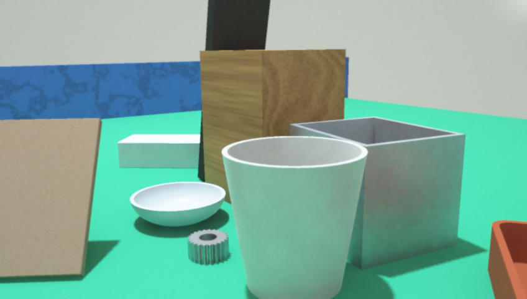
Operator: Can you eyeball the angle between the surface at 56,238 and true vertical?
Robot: 37 deg
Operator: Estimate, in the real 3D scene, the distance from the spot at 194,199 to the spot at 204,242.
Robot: 11.5 cm
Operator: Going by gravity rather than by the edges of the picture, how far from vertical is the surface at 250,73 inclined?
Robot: 0 deg
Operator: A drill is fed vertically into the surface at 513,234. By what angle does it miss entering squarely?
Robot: 90 deg
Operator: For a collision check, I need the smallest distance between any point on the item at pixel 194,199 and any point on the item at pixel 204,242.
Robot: 2.8 cm
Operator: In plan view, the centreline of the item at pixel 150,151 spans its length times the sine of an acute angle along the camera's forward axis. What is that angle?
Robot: 5 deg
